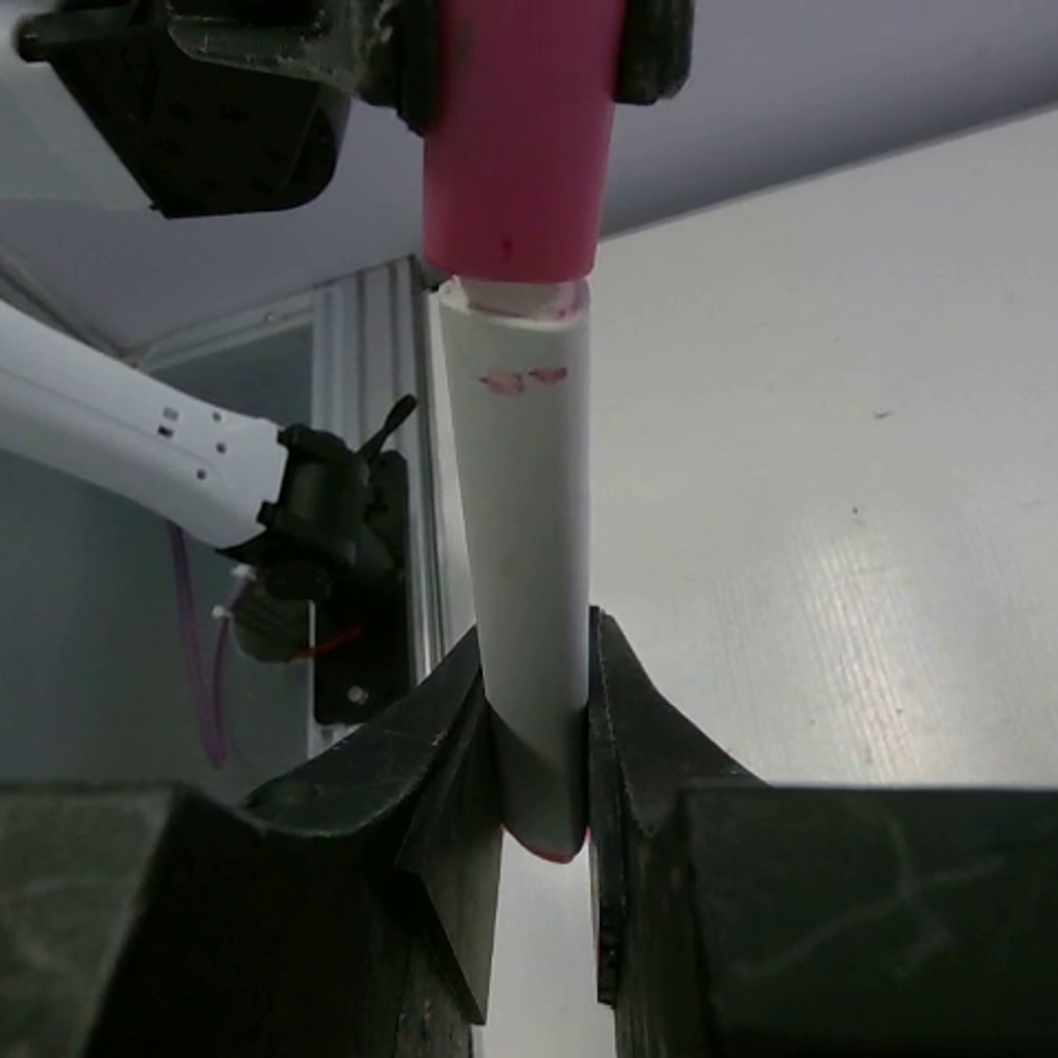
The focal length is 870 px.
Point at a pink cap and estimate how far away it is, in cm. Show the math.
Pixel: (521, 137)
Endpoints: (436, 127), (607, 145)
Apparent size = sqrt((607 - 436)^2 + (145 - 127)^2) = 172 px
Real size: about 1.3 cm
Depth = focal length * real size / apparent size = 870 * 1.3 / 172 = 6.6 cm
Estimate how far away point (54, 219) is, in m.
0.651
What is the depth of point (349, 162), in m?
0.651
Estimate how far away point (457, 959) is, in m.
0.083
